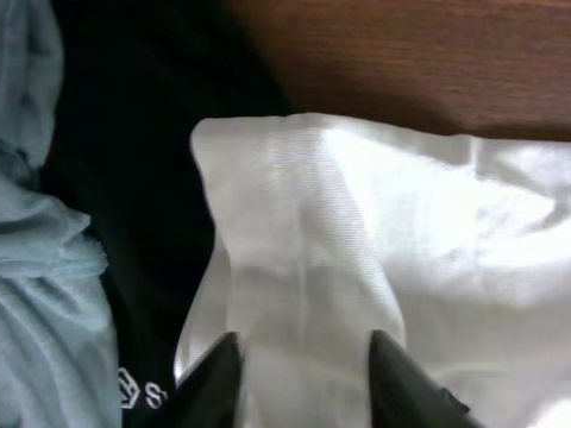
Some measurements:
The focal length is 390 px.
Should the gripper move right or left so that it ends up closer to the black garment seen at column 165, row 70?
left
where is the pale blue garment seen at column 23, row 340 relative to the black garment seen at column 165, row 70 in camera left/right, up/down, forward/back terms?
61 millimetres to the left / 96 millimetres down / 17 millimetres forward
